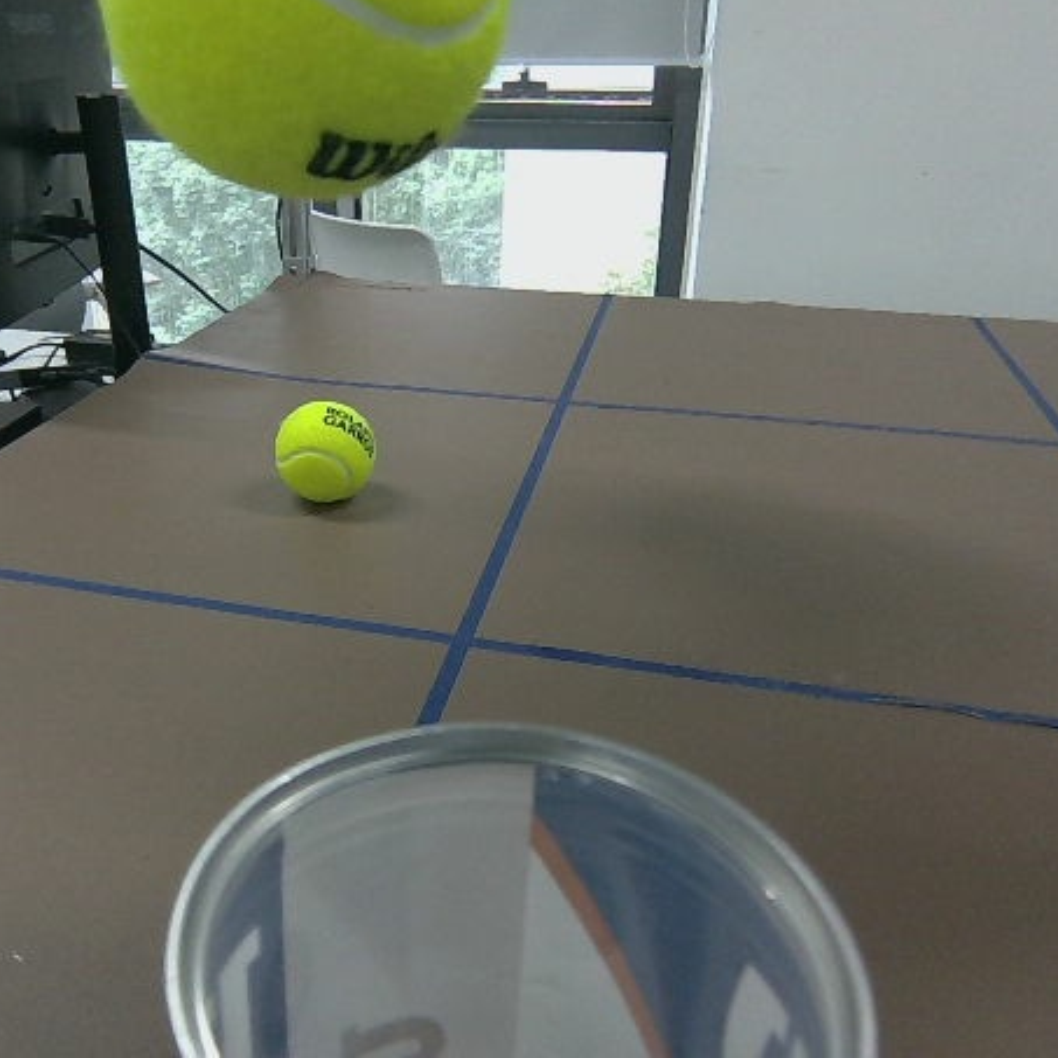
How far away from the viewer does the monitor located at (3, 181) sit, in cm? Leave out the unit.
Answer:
99.6
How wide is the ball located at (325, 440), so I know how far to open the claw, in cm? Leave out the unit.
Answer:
6.5
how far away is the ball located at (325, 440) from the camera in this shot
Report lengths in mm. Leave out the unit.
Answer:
711
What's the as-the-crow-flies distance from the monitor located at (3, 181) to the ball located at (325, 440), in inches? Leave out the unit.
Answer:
19.6
